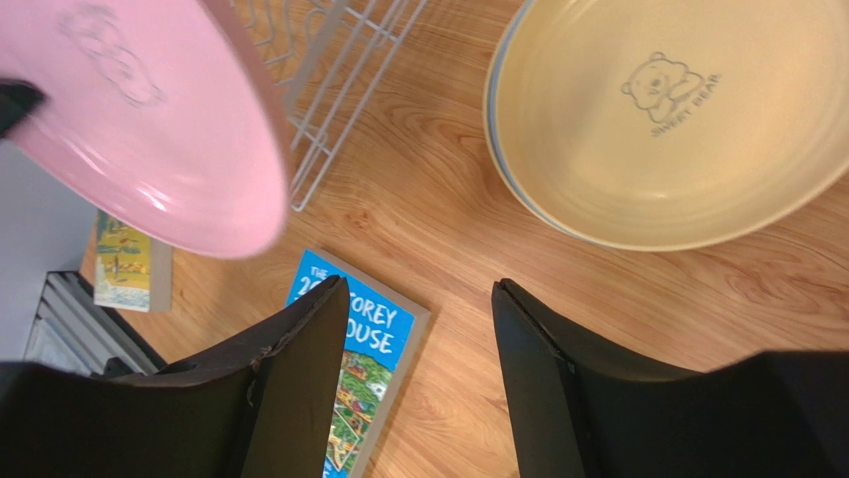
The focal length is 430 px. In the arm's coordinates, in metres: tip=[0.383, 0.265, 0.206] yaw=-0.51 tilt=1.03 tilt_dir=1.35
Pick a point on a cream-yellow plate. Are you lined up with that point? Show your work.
Cream-yellow plate: at (678, 120)
Where the gripper would land, going straight down: (531, 277)
Error right in the picture ≈ 0.097 m
Error up in the picture ≈ 0.093 m
Picture right, in the arm's axes = (cos(yaw), sin(yaw)) = (cos(-0.51), sin(-0.51)) = (0.873, -0.488)
Picture up, in the arm's axes = (-sin(yaw), cos(yaw)) = (0.488, 0.873)
Move = error right · picture right + error up · picture up = 0.097 · (0.873, -0.488) + 0.093 · (0.488, 0.873) = (0.130, 0.034) m
Target = tip + move = (0.383, 0.265) + (0.130, 0.034) = (0.513, 0.299) m
Distance to move = √(0.130² + 0.034²) = 0.134 m
Lined up (within 0.02 m)? 0.134 ≥ 0.02, so no
